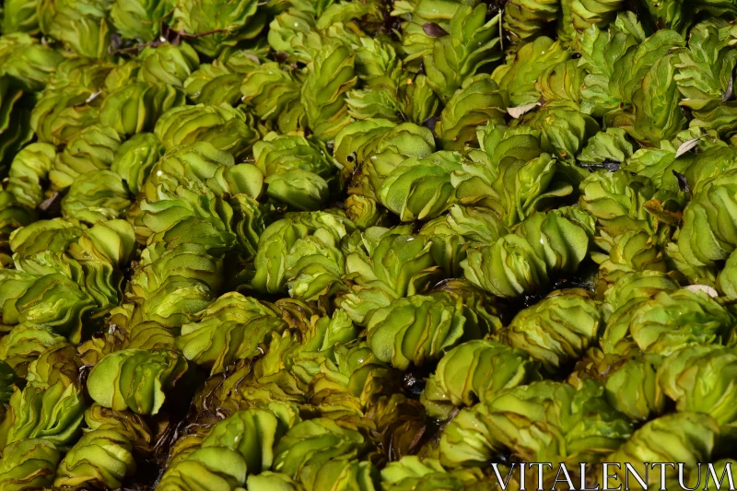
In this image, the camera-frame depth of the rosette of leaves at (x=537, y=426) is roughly 42.8 cm.
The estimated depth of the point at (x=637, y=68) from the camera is 55.7 cm.
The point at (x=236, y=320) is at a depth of 54.1 cm.
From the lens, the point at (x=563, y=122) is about 56.5 cm away.
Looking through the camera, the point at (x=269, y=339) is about 52.8 cm away.
